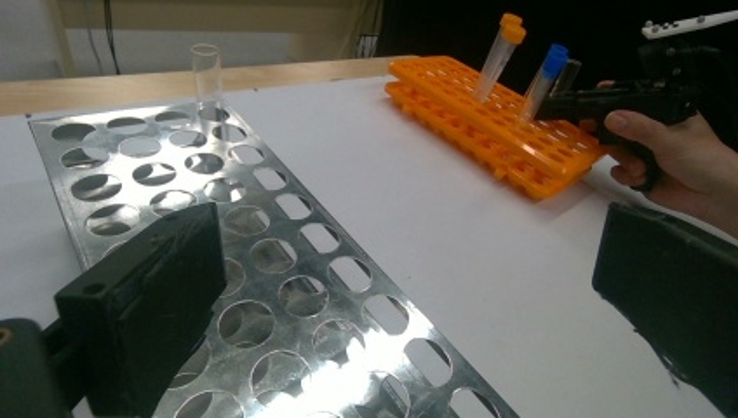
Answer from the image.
Along the camera's viewing axis, the point at column 378, row 354 is 13.6 cm out.
The camera's distance to the point at column 533, row 281 comes out to 29.5 cm.
Between the point at column 105, row 216 and the point at column 161, row 138, the one that comes first in depth is the point at column 105, row 216.
Looking through the camera, the point at column 272, row 289 is about 14.6 cm away.
The point at column 698, row 368 appears at a camera distance of 6.9 cm.
The range from the camera to the point at column 702, row 126 is 34.4 cm.
